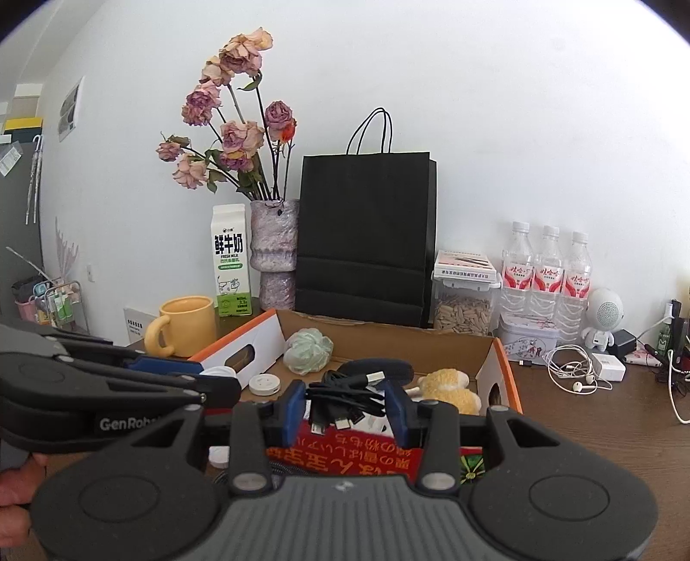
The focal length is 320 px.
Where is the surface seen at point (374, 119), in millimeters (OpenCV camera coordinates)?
(58, -397, 579)

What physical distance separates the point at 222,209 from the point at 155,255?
1.774ft

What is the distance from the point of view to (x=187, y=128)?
780mm

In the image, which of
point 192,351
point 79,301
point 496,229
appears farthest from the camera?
point 79,301

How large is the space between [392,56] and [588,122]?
17.01 inches

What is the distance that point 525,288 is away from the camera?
52.0cm

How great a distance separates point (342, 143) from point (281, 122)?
19.0cm

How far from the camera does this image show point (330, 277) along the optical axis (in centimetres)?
60.5

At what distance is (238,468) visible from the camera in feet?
0.195

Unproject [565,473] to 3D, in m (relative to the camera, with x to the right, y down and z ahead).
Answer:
(0.046, 0.034, 0.049)

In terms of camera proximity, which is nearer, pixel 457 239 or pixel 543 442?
pixel 543 442

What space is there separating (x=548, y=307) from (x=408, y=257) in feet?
0.925

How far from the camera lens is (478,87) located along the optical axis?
0.485 m

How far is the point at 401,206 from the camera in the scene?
51.2 cm

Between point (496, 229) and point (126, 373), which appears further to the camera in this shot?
point (496, 229)

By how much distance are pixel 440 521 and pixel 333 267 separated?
0.567 meters

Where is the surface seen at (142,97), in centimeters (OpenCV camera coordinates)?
(-76.5, -80.5, 82.1)

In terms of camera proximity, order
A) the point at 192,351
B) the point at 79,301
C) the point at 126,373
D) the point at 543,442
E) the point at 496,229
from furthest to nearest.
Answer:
the point at 79,301 > the point at 496,229 > the point at 192,351 > the point at 126,373 > the point at 543,442

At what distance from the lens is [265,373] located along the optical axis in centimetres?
41.3

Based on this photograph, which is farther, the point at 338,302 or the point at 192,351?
the point at 338,302

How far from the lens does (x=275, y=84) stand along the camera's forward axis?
640 mm

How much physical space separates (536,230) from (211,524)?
2.112 ft

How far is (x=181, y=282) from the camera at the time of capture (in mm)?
945
